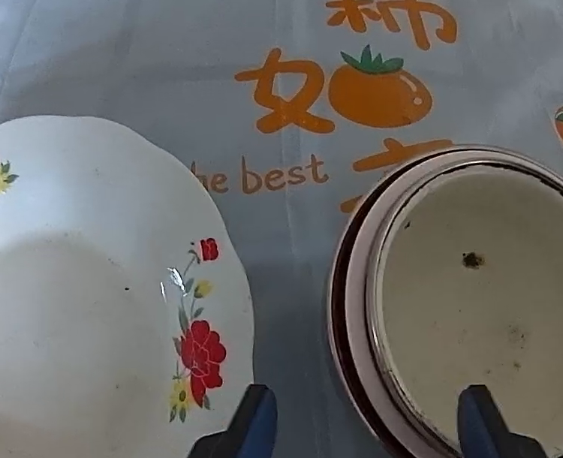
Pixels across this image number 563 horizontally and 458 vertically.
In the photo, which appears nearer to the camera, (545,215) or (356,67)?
(545,215)

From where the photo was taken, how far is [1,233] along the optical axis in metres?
0.175

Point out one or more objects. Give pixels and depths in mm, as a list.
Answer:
- flowered plate [51,316]: 170 mm
- nested bowls [483,316]: 170 mm

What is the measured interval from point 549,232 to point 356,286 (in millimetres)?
90

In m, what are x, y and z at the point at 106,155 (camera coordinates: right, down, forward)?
(-0.069, -0.029, 0.172)

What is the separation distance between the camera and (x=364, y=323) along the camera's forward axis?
0.130 m

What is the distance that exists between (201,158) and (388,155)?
9.2cm

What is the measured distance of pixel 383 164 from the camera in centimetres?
22.2

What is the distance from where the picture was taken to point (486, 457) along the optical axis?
78mm

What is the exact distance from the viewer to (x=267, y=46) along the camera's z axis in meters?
0.248

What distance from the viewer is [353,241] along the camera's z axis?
0.470 feet

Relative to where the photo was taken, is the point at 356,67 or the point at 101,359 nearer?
the point at 101,359

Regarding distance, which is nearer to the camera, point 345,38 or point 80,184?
point 80,184

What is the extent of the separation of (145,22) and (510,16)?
251 millimetres

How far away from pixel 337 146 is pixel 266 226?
0.055 meters

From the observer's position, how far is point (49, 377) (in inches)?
6.36

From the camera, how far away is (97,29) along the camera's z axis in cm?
24.9

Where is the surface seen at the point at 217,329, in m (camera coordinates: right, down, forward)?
(-0.022, 0.033, 0.151)
